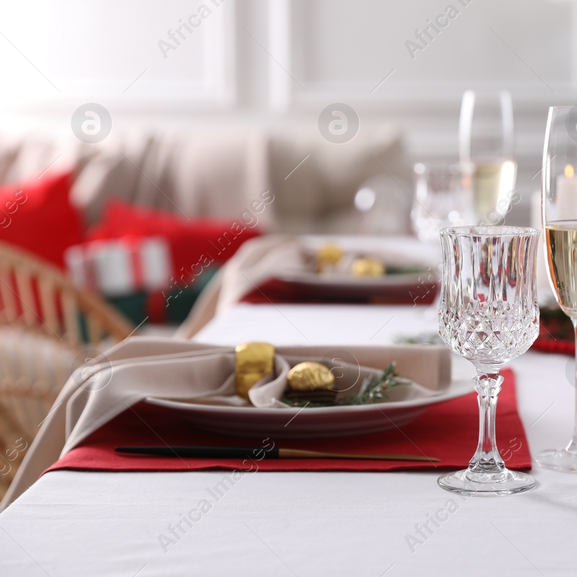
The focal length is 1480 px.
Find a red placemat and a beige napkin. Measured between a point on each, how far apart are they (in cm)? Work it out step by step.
Red placemat: at (414, 437), depth ≈ 112.7 cm
Beige napkin: at (195, 380), depth ≈ 116.4 cm
Gap across the image ≈ 17.9 cm
Depth gap = 116.4 - 112.7 = 3.7 cm
Straight-line distance = √(gap across the image² + depth gap²) = √(17.9² + 3.7²) = 18.3 cm
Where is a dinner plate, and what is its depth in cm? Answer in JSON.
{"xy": [317, 415], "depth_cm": 108.4}
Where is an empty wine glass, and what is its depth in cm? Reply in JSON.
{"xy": [488, 333], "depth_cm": 102.1}
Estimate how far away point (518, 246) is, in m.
1.024
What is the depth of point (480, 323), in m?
1.024
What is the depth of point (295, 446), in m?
1.095
